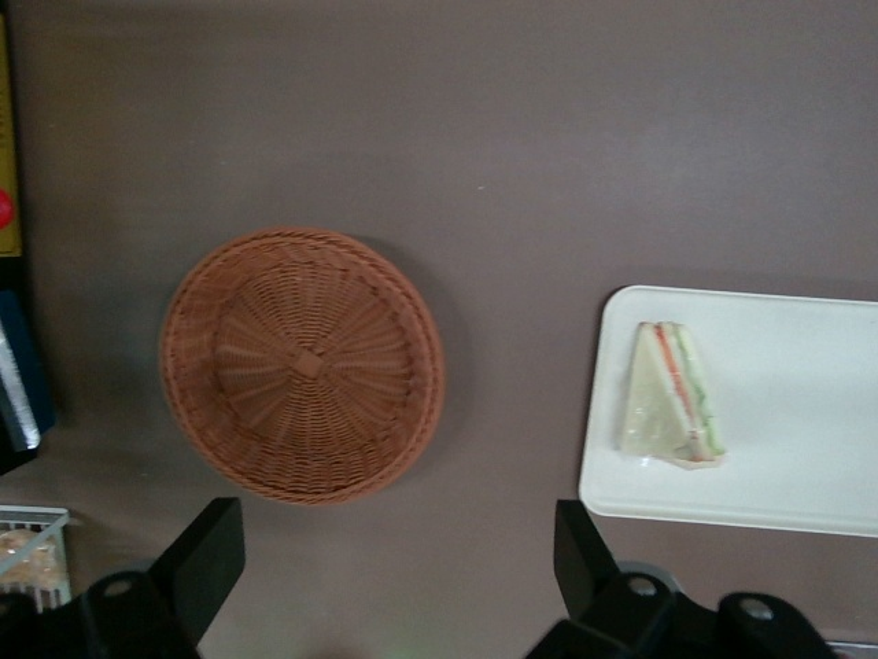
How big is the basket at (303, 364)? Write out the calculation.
Physical size ≈ 29.0 cm
Opposite edges: (161, 365), (443, 365)
Apparent size = 443 - 161 = 282 px
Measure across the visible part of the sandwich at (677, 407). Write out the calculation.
Physical size ≈ 14.2 cm
Opposite edges: (670, 460), (689, 334)
Apparent size = sqrt((689 - 670)^2 + (460 - 334)^2) = 127 px
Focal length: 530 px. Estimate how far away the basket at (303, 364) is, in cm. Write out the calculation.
Depth = focal length * physical size / apparent size = 530 * 29.0 / 282 = 54.5 cm
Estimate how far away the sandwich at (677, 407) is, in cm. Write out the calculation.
Depth = focal length * physical size / apparent size = 530 * 14.2 / 127 = 59.3 cm
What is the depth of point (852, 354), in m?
0.556
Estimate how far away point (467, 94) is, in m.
0.519
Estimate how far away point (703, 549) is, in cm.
61.7
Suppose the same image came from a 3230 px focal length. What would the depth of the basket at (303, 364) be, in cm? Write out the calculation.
Depth = focal length * physical size / apparent size = 3230 * 29.0 / 282 = 332.2 cm
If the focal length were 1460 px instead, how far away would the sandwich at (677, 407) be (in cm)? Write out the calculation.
Depth = focal length * physical size / apparent size = 1460 * 14.2 / 127 = 163.2 cm
